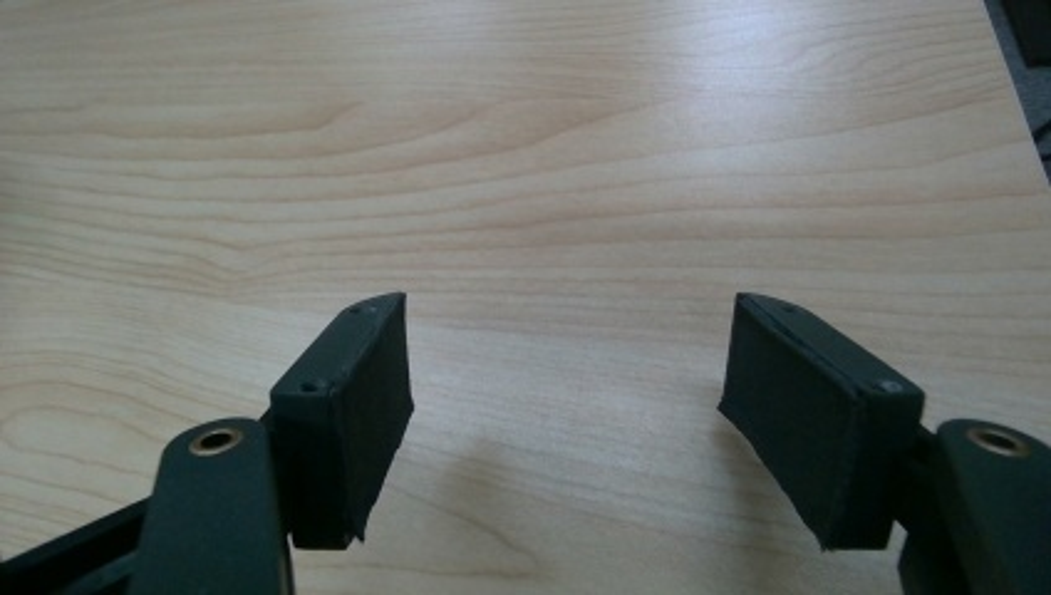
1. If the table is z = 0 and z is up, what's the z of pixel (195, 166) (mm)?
~0 millimetres
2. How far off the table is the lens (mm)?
~114 millimetres
